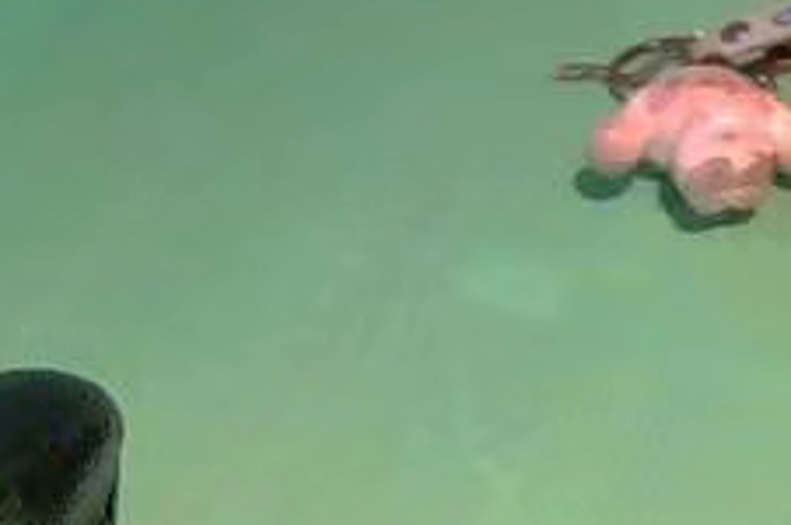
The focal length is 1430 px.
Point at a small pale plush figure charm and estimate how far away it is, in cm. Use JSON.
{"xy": [701, 124], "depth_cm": 32.1}
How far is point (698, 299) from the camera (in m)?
0.310
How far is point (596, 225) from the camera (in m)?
0.325
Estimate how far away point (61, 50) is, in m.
0.382
